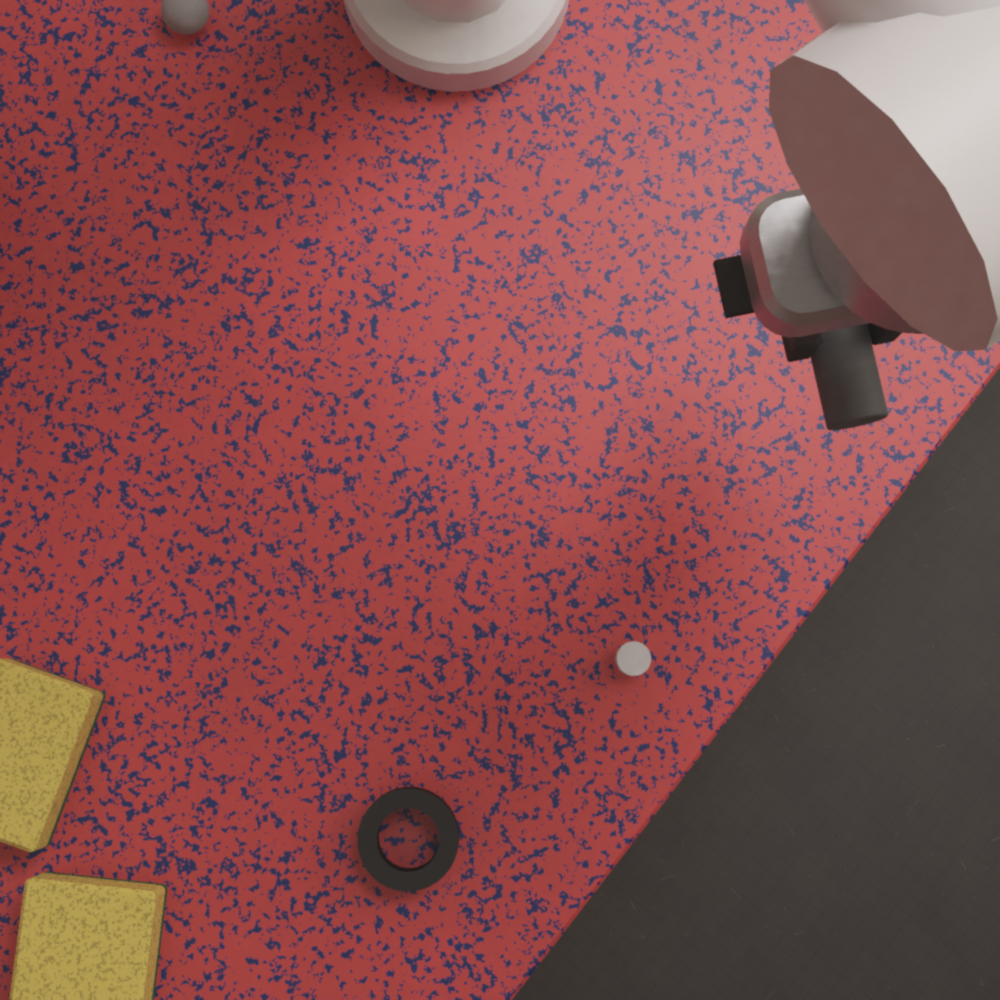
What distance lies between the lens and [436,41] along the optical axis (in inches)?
35.52

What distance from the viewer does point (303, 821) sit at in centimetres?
89.2

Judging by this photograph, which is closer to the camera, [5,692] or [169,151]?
[5,692]

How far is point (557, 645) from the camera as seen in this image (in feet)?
2.96

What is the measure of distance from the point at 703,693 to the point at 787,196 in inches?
14.51

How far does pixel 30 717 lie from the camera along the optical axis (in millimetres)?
865

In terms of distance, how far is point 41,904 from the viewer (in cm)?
85.3

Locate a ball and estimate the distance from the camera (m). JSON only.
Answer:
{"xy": [185, 15], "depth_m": 0.915}

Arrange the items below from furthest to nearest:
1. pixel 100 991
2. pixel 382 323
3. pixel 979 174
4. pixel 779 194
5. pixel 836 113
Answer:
pixel 382 323 > pixel 100 991 > pixel 779 194 > pixel 836 113 > pixel 979 174

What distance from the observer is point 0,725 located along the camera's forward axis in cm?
86.5

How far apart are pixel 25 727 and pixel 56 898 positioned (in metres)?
0.09

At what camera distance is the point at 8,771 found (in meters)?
0.86

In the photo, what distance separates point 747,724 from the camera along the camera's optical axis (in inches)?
62.52

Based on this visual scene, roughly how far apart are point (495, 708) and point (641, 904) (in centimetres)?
73.2

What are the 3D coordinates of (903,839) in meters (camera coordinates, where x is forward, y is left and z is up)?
(1.577, -0.373, -0.314)

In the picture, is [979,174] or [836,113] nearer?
[979,174]

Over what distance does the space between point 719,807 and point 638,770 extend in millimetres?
710

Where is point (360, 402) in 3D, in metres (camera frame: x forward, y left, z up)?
(0.917, 0.075, 0.052)
